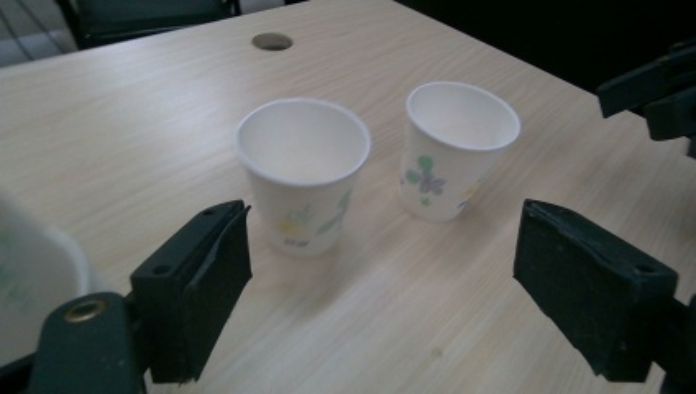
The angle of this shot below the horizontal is 48°.
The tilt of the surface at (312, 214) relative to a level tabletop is 83°.
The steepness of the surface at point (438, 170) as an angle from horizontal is 84°.
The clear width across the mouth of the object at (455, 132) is 6.2 centimetres.
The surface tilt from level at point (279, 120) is 74°.
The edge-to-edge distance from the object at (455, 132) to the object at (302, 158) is 2.9 centimetres.
